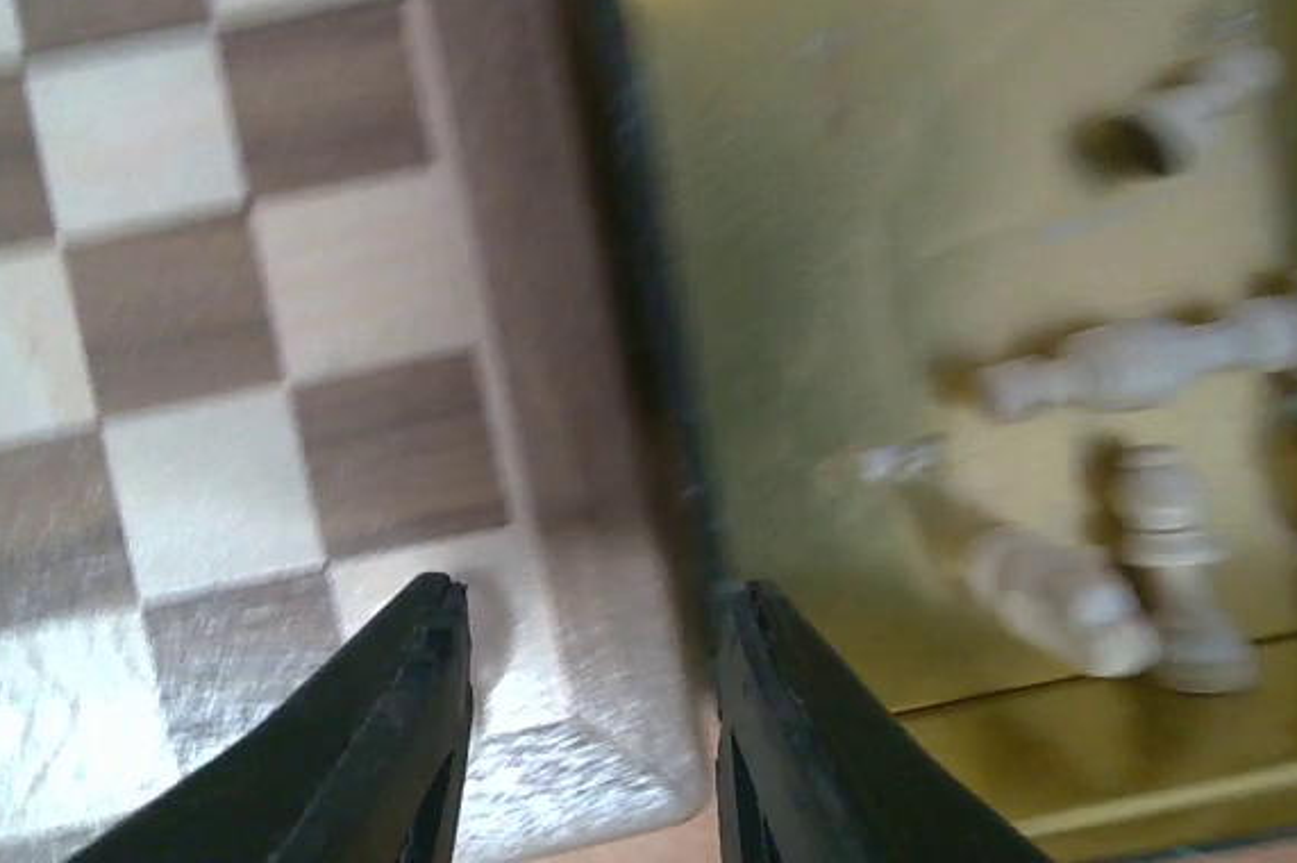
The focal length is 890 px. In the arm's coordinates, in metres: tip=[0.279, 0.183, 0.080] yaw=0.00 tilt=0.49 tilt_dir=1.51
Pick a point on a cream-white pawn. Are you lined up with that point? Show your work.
Cream-white pawn: pixel (1168, 546)
Spot straight below the gripper: (599, 516)
Gap right in the image ≈ 0.101 m
Gap up in the image ≈ -0.010 m
Image right, in the arm's axes = (cos(yaw), sin(yaw)) = (cos(0.00), sin(0.00)) = (1.000, 0.000)
Image up, in the arm's axes = (-sin(yaw), cos(yaw)) = (0.000, 1.000)
Move = gap right · image right + gap up · image up = 0.101 · (1.000, 0.000) + (-0.010) · (0.000, 1.000) = (0.101, -0.010) m
New position = tip + move = (0.279, 0.183) + (0.101, -0.010) = (0.380, 0.173) m
Length of the move = √(0.101² + (-0.010)²) = 0.101 m
Lined up (within 0.02 m)? 0.101 ≥ 0.02, so no
